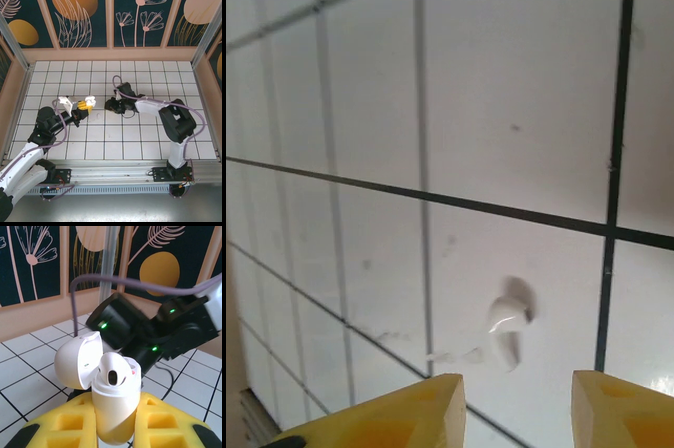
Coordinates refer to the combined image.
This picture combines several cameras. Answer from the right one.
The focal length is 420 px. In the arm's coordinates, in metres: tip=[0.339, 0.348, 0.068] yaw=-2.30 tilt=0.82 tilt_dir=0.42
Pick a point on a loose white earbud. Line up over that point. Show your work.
Loose white earbud: pixel (509, 322)
Where the gripper would land: (635, 328)
Gap right in the picture ~ -0.054 m
Gap up in the picture ~ -0.011 m
Picture right, in the arm's axes = (cos(yaw), sin(yaw)) = (cos(-2.30), sin(-2.30)) = (-0.666, -0.746)
Picture up, in the arm's axes = (-sin(yaw), cos(yaw)) = (0.746, -0.666)
Move = gap right * picture right + gap up * picture up = -0.054 * (-0.666, -0.746) + (-0.011) * (0.746, -0.666) = (0.028, 0.048) m
New position = tip + move = (0.339, 0.348) + (0.028, 0.048) = (0.367, 0.396) m
Length of the move = sqrt(0.028**2 + 0.048**2) = 0.056 m
Lined up already (within 0.02 m)? 0.056 >= 0.02, so no
